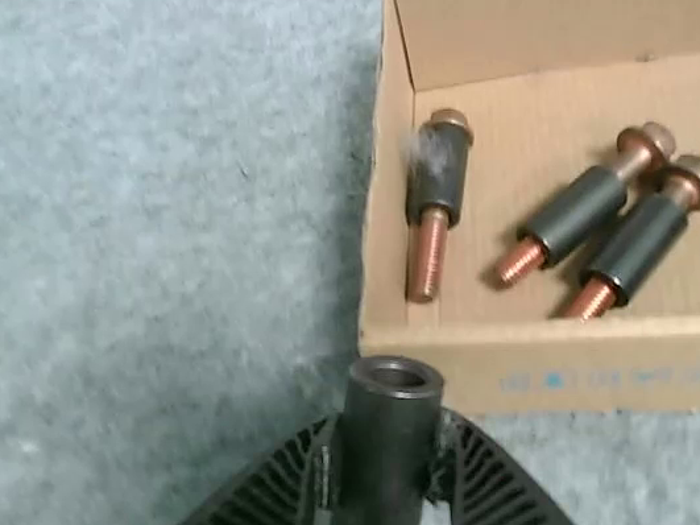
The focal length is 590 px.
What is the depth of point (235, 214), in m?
0.23
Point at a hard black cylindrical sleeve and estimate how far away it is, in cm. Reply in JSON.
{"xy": [381, 480], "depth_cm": 11.7}
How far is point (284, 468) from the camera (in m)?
0.10
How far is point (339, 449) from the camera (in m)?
0.12
